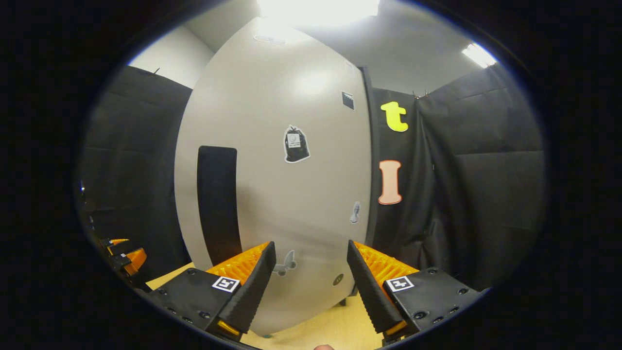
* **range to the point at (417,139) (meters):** 0.892
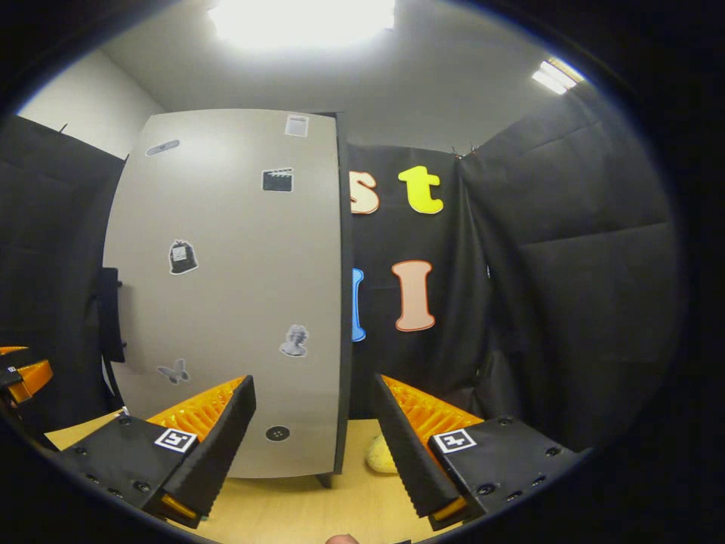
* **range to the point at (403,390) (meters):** 0.122
